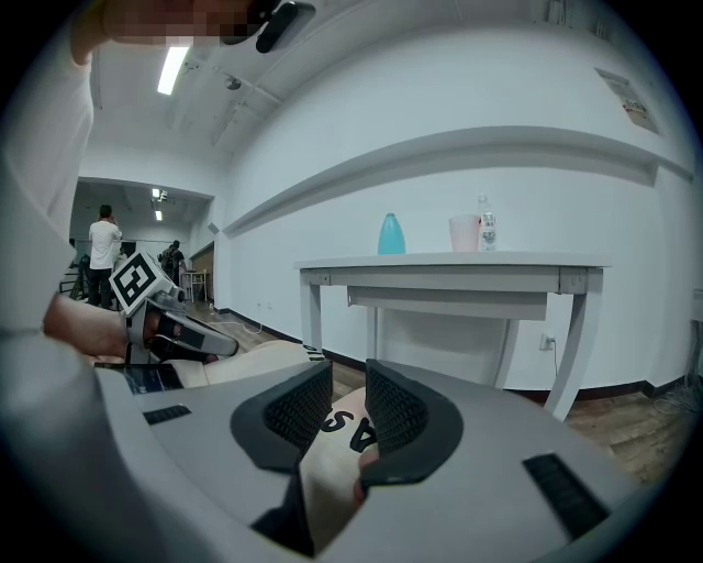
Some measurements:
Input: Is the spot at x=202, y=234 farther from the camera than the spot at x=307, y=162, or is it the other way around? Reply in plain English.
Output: As for the spot at x=202, y=234 and the spot at x=307, y=162, the farther away is the spot at x=202, y=234.
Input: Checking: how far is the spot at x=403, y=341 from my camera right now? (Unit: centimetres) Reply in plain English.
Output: The depth of the spot at x=403, y=341 is 94.7 centimeters.
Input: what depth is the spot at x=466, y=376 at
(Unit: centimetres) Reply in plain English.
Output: The photo places the spot at x=466, y=376 at a depth of 73.2 centimeters.
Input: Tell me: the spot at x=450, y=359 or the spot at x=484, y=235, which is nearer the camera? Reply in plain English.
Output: For the spot at x=450, y=359 versus the spot at x=484, y=235, closer to the camera is the spot at x=484, y=235.
